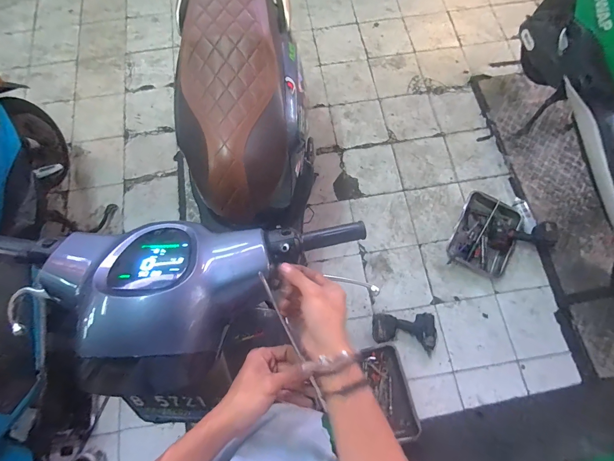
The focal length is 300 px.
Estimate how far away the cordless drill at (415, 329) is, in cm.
138.2
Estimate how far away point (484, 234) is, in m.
1.48
